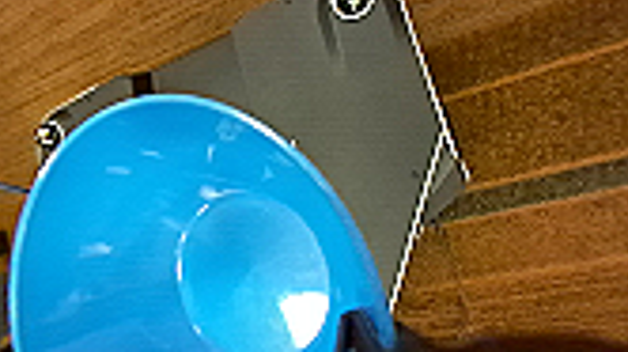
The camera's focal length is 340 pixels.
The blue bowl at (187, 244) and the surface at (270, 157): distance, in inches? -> About 2.9in.
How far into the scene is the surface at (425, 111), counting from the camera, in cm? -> About 37.6cm.
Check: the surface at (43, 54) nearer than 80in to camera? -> Yep.
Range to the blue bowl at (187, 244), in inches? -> About 7.6in.
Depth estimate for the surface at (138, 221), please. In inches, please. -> About 7.5in.
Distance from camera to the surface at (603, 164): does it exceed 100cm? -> Nope.
